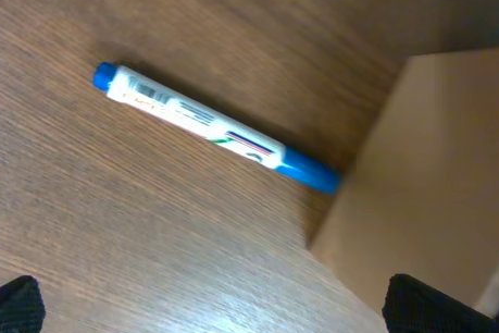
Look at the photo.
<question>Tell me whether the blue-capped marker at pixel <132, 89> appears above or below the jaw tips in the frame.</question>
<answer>Above.</answer>
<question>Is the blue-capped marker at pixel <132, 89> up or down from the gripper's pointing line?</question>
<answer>Up.</answer>
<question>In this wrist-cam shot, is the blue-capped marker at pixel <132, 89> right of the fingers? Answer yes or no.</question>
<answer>No.</answer>
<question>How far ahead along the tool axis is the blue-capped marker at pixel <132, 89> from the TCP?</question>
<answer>9 centimeters.</answer>
